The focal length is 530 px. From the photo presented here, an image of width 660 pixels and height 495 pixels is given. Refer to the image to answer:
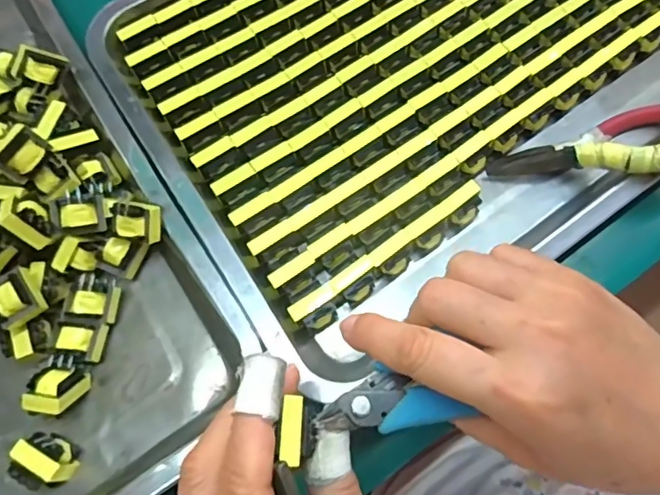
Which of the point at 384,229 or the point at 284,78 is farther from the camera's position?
the point at 284,78

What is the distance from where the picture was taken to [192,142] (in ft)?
1.009

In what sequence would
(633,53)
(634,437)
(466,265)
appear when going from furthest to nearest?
(633,53)
(466,265)
(634,437)

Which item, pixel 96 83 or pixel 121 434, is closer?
pixel 121 434

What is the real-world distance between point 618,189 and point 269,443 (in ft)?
0.730

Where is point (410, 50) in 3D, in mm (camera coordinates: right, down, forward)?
(50, -123, 315)

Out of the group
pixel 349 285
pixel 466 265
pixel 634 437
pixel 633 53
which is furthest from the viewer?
pixel 633 53

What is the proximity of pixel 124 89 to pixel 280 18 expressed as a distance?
104mm

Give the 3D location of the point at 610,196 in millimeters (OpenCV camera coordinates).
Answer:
(155, -29, 278)

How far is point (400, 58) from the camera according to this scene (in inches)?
12.39

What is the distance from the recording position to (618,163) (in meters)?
0.274

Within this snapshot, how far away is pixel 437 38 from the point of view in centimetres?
31.5

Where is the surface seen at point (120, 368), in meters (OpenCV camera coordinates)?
(-0.107, 0.061, 0.297)

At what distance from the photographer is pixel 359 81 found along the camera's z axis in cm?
31.3

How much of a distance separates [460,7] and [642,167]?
14.9cm

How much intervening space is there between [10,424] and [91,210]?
115 mm

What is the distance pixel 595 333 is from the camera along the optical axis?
0.628 ft

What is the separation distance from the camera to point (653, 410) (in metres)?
0.189

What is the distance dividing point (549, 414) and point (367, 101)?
19.6 centimetres

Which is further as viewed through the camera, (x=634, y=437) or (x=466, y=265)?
(x=466, y=265)

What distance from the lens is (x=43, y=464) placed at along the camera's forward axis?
0.269 meters

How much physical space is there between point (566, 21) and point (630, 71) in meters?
0.056

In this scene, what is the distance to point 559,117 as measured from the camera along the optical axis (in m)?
0.315
